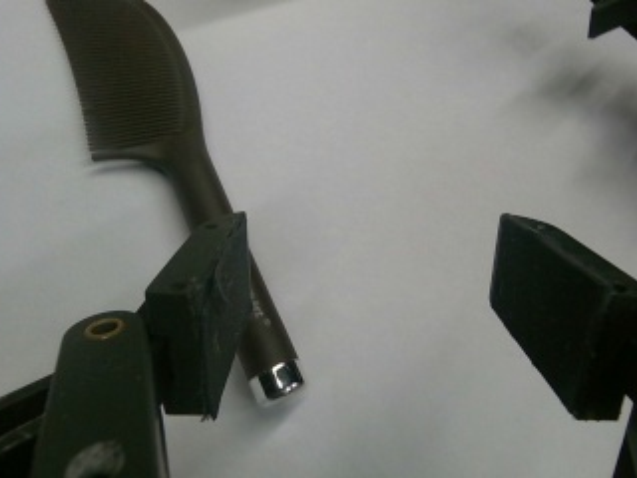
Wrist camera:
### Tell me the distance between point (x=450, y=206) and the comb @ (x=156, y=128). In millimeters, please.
157

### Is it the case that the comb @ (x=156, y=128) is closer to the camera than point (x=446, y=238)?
Yes

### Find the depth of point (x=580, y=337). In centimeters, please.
7.3

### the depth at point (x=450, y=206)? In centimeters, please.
24.2

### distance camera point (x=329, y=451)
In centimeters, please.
15.9

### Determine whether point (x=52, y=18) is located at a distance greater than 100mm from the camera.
Yes

